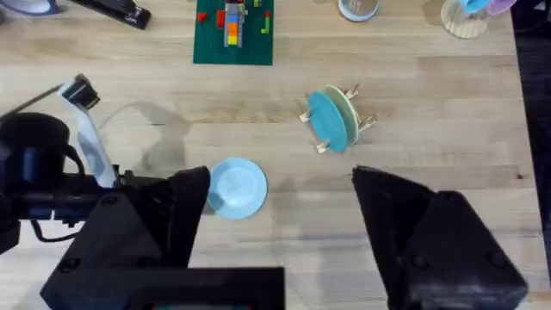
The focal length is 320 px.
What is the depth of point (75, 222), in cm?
38.1
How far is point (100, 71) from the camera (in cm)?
63.2
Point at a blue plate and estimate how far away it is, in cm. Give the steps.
Location: (238, 190)
Endpoints: (233, 219), (242, 158)
Span in the image = √((242 − 233)² + (219 − 158)²) = 62 px
Real span ≈ 11.4 cm
Distance = focal length × real span ÷ span in the image = 320 × 11.4 ÷ 62 = 58.8 cm
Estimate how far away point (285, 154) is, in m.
0.609
